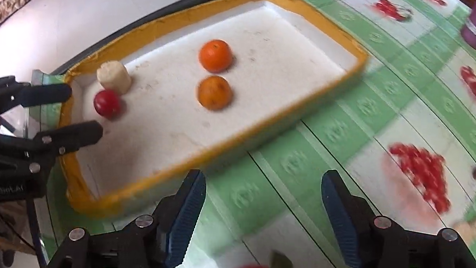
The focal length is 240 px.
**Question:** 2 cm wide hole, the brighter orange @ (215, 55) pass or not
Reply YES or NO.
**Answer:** NO.

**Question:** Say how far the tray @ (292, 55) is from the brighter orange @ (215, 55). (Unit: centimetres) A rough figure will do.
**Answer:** 9

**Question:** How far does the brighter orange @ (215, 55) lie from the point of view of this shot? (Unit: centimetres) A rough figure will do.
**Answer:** 24

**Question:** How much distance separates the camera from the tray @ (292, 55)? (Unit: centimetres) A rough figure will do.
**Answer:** 27

